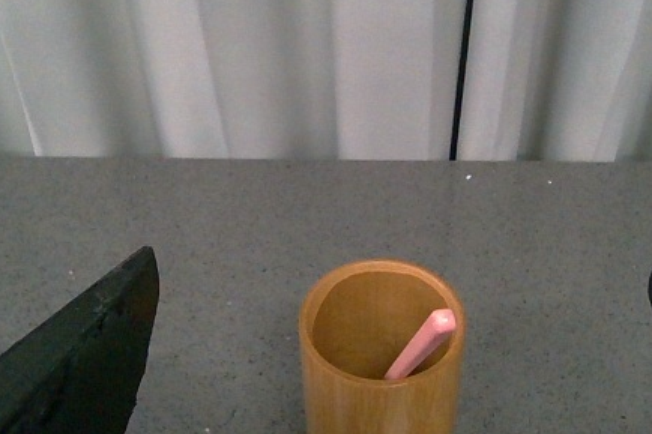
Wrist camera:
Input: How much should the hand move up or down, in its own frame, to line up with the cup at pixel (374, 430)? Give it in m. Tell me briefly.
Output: It's 0.179 m down.
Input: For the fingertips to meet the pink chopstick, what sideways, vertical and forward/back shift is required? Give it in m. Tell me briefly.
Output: That's 0.022 m to the right, 0.083 m down and 0.061 m forward.
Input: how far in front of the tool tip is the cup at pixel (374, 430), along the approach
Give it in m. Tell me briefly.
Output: It's 0.087 m.
